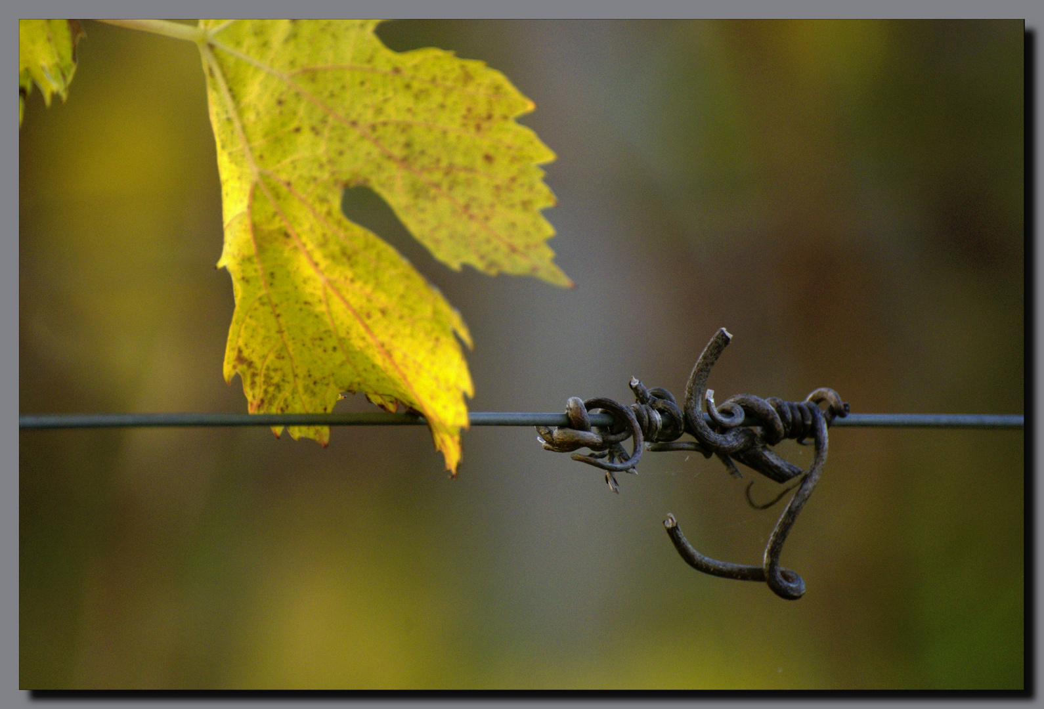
Operator: Give me the direct distance from the yellow grape leaf @ (334, 261) to the taut horizontal wire @ (478, 419).
Robot: 41 millimeters
Operator: please estimate depth for the taut horizontal wire @ (478, 419)
Robot: 178 millimeters
Operator: Work out how far the point at (350, 81) is from the camera's viewpoint.
Robot: 160 millimeters
Operator: Compare the point at (660, 420) with the point at (464, 90): which one is closer to the camera?
Robot: The point at (464, 90)
Operator: I want to know how far the yellow grape leaf @ (334, 261) is from the camera.
Robot: 165 millimeters
Operator: Please report the distance between the lens and the coiled tendril around wire @ (712, 436).
Robot: 185 millimeters
